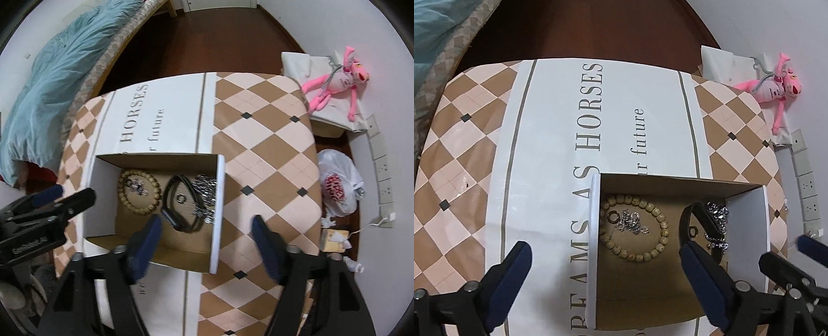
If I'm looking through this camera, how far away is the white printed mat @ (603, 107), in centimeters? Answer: 25.8 cm
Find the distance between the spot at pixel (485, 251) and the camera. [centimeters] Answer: 17.5 cm
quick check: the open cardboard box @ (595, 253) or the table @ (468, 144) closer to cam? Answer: the open cardboard box
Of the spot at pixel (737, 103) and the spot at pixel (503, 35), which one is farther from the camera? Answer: the spot at pixel (503, 35)
